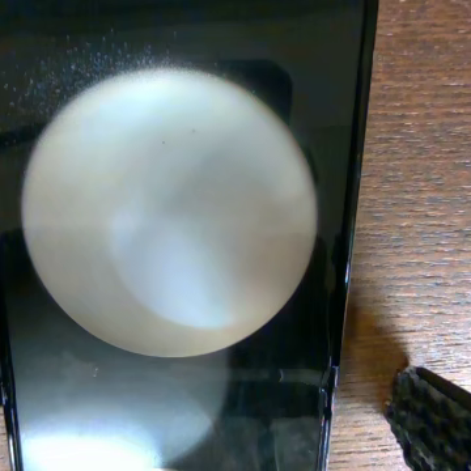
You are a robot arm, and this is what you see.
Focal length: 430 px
Prompt: Right or left: which way to slide the gripper toward the phone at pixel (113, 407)?
[A] left [B] right
Response: [A] left

